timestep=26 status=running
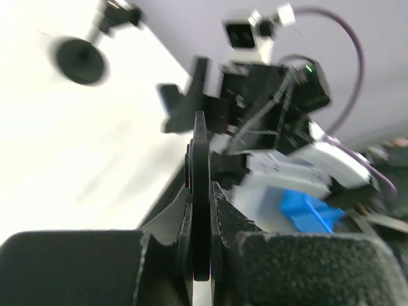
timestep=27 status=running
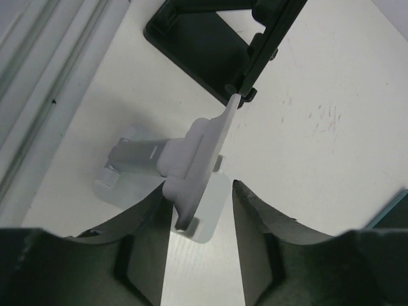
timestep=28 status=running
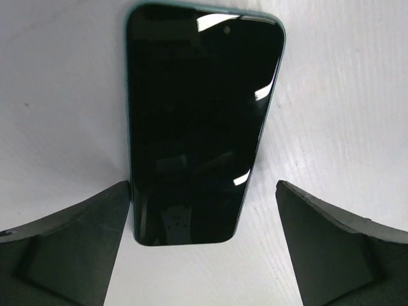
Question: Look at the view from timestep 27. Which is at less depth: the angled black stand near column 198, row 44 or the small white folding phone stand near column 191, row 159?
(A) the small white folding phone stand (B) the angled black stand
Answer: A

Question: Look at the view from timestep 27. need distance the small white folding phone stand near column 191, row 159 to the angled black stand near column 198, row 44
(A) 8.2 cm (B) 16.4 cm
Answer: B

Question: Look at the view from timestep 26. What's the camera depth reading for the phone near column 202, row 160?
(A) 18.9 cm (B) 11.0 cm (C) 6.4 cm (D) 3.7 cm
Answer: B

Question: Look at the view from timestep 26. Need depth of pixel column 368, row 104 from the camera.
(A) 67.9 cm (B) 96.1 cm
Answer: A

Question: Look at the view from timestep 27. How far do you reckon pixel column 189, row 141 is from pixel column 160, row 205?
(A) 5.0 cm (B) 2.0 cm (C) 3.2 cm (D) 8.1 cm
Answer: C

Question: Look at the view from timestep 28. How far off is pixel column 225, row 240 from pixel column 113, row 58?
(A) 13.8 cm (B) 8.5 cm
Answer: A

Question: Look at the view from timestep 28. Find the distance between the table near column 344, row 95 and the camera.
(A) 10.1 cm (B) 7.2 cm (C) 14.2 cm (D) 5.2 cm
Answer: C

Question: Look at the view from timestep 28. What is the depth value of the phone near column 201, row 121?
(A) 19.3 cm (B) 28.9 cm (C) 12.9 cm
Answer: C

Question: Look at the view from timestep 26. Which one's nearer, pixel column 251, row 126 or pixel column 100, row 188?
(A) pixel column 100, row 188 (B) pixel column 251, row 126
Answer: B

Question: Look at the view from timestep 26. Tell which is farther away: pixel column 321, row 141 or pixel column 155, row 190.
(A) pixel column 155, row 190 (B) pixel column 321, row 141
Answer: A

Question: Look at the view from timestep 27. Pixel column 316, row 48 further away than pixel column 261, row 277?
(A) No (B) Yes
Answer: B

